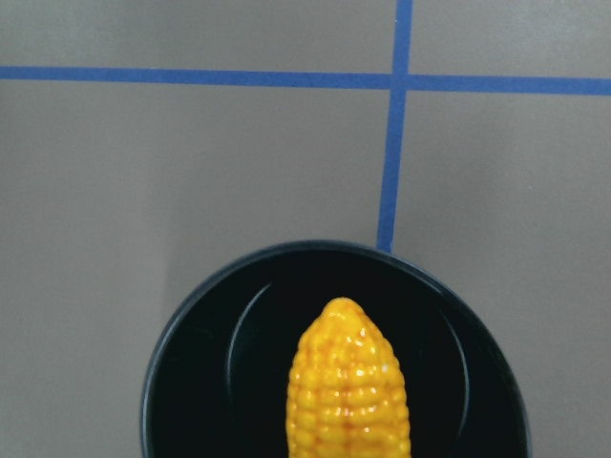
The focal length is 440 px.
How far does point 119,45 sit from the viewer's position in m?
0.319

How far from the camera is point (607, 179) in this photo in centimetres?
25.5

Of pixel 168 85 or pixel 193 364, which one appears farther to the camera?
pixel 168 85

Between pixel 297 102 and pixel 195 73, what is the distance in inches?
3.02

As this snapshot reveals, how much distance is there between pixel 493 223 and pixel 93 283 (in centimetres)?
27.4

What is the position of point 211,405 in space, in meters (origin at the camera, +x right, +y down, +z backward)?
(-0.057, 0.107, -0.264)

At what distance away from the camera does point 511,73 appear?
267 mm

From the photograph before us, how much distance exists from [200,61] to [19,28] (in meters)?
0.154

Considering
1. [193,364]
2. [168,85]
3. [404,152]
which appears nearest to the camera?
[193,364]

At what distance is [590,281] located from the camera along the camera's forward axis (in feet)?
0.836

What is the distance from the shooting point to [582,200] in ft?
0.843

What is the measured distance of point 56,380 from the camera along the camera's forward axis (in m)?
0.320

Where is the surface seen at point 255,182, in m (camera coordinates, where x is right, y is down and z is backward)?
(-0.034, -0.030, -0.295)

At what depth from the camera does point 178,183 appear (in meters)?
0.306

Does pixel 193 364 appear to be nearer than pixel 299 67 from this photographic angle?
Yes

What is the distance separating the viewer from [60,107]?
1.071ft

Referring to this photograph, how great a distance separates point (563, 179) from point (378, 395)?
0.574ft

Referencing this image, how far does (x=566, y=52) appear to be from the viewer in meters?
0.261

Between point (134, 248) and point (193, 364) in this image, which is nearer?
point (193, 364)

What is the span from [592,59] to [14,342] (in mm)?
434

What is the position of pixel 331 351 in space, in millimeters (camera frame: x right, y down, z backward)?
(11, 53, -187)

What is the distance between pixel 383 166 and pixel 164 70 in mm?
169

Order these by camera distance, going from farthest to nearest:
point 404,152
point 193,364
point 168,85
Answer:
point 168,85 > point 404,152 > point 193,364
